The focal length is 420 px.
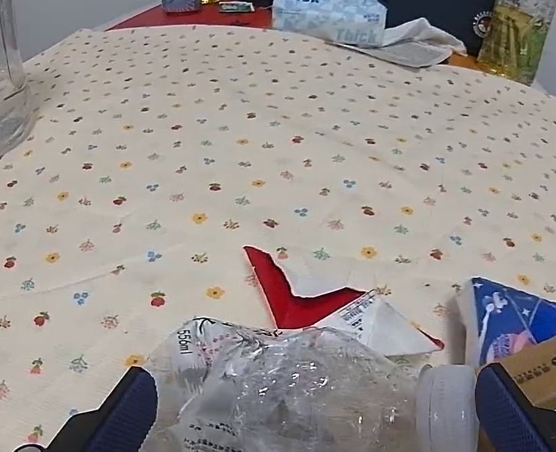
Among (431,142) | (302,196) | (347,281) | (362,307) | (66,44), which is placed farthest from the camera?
(66,44)

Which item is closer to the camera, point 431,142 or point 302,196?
point 302,196

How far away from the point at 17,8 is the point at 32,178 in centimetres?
111.7

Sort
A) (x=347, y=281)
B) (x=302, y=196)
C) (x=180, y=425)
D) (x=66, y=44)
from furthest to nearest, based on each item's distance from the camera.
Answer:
(x=66, y=44) > (x=302, y=196) > (x=347, y=281) > (x=180, y=425)

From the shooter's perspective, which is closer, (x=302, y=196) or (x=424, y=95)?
(x=302, y=196)

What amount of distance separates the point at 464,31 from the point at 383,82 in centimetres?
25.1

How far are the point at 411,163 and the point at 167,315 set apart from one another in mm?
193

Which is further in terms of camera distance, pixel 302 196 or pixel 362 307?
pixel 302 196

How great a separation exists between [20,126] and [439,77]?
41.9 centimetres

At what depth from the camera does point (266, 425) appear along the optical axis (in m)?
0.12

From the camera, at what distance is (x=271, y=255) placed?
0.20 m

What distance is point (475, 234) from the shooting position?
227 millimetres

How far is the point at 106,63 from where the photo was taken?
40.6 cm

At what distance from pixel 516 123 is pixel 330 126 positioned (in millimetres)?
205

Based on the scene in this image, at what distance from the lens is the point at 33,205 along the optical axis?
0.22 metres

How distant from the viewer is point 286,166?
0.869 feet

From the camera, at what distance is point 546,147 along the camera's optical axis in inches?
13.27

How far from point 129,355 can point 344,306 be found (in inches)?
3.57

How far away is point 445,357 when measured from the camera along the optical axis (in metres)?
0.16

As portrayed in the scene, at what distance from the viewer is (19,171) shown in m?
0.25

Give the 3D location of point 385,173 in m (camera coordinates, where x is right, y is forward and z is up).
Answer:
(0.069, 0.265, 0.035)

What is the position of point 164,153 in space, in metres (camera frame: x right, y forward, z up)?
(-0.076, 0.270, 0.049)

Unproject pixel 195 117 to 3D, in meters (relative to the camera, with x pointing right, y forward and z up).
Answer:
(-0.063, 0.309, 0.083)
